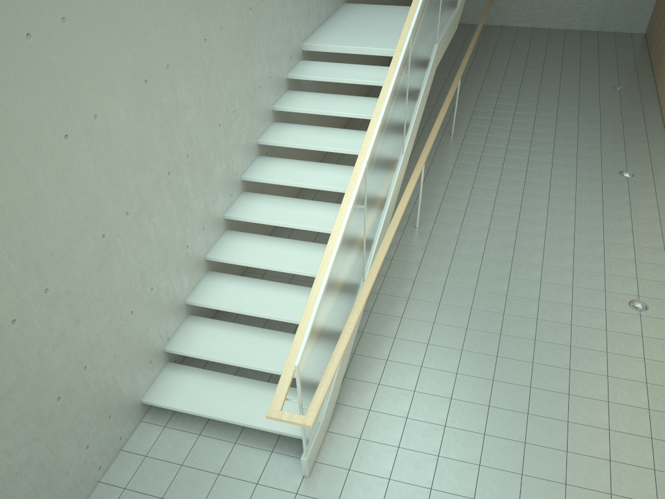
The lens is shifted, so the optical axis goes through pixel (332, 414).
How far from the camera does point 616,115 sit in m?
8.63

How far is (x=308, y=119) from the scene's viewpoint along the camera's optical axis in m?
7.06

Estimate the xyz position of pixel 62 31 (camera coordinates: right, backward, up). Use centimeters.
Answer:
(-151, -310, 215)

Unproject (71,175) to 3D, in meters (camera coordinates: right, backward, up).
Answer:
(-1.60, -3.38, 1.47)

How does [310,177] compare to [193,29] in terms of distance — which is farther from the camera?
[310,177]

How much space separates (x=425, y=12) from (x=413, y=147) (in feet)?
10.1

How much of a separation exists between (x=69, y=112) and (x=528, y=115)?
7748 mm

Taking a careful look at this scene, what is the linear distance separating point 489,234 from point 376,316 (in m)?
2.03

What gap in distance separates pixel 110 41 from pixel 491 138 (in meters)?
6.31

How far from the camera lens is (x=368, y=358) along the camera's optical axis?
515 cm

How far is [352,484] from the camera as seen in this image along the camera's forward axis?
4.23 metres

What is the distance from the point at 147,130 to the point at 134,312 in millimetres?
1310

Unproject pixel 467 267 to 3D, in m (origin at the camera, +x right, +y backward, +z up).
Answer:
(1.49, -6.06, 1.62)

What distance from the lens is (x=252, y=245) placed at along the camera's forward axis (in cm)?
529

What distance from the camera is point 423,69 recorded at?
218 inches

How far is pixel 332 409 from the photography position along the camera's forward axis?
4.62m

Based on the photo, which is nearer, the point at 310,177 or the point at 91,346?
the point at 91,346

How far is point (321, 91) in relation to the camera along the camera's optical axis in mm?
7276

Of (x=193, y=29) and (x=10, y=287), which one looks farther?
(x=193, y=29)

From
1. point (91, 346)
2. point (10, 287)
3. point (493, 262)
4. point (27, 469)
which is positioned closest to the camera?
point (10, 287)

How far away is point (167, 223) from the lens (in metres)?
4.49

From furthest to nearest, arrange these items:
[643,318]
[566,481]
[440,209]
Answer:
1. [440,209]
2. [643,318]
3. [566,481]

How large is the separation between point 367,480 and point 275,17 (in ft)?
15.7
